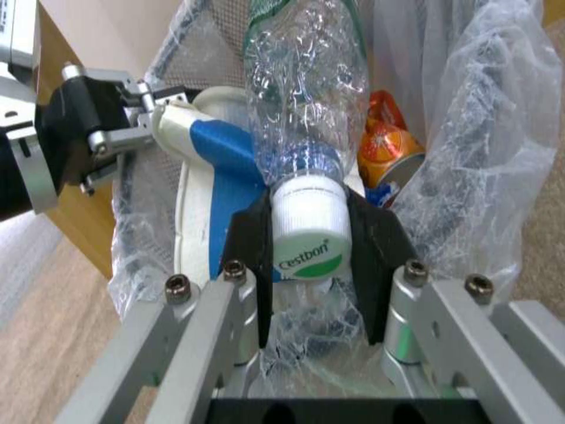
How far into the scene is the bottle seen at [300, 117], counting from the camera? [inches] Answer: 4.9
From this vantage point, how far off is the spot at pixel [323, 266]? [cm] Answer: 12.3
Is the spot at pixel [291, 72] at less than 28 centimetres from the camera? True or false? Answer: True
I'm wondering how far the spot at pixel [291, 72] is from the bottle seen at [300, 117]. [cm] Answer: 1.6
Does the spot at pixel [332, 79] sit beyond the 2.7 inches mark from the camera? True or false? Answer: True
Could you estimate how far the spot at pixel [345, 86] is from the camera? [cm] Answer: 12.8
